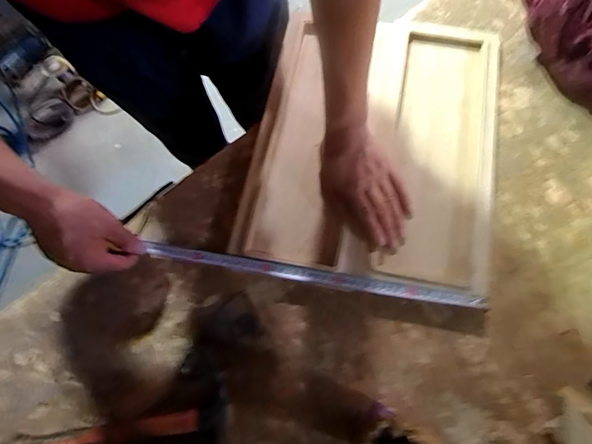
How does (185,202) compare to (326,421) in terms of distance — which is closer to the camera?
(326,421)

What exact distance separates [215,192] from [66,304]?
0.26m

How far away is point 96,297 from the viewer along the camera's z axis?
1.596 ft

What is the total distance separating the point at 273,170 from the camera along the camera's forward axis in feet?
1.70

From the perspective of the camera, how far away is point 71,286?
19.59 inches

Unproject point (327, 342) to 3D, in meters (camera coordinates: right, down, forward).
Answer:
(0.043, 0.161, 0.444)

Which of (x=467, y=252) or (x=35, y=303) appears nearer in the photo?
(x=467, y=252)

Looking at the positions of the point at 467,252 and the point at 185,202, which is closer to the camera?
the point at 467,252

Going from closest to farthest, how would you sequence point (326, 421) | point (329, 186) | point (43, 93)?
point (326, 421) → point (329, 186) → point (43, 93)

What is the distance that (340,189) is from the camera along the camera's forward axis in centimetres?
46.7

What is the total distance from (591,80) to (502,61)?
0.13 meters

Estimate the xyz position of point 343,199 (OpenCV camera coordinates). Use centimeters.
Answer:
(6.8, -3.1, 46.7)

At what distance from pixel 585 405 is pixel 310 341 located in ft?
1.08

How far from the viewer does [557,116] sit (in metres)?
0.51

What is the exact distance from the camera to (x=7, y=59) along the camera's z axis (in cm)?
152.6

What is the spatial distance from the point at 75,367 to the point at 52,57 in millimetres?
1556

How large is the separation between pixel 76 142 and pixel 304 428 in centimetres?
154.3

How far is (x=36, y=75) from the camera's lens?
5.237ft

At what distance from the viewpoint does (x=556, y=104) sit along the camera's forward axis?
20.44 inches

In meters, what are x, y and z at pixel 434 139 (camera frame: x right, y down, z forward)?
(0.221, -0.131, 0.516)

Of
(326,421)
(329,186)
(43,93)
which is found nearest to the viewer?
(326,421)

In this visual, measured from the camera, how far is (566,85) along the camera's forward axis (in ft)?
1.70

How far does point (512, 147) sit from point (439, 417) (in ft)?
1.34
